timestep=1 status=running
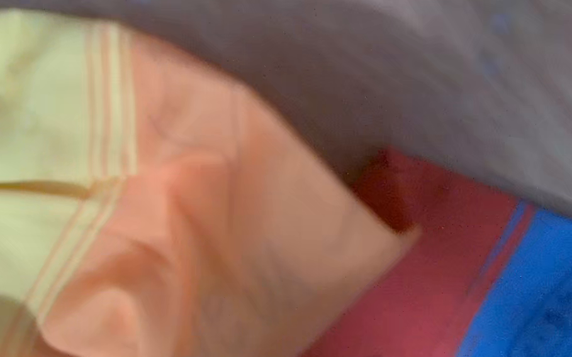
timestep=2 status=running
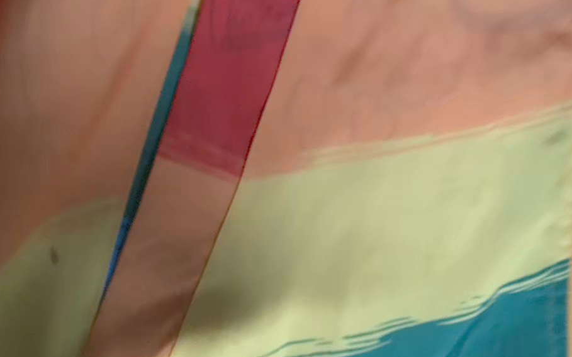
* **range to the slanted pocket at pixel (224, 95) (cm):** 10.7
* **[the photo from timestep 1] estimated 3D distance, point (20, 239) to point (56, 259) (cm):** 0.8
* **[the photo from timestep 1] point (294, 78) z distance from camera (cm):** 8.3
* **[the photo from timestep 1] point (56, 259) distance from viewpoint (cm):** 8.1
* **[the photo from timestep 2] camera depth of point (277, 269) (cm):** 12.5
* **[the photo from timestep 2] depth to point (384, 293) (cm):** 13.9
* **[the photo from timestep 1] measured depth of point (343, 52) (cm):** 8.3
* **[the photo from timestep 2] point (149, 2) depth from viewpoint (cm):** 9.6
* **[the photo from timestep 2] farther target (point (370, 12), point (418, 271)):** point (418, 271)
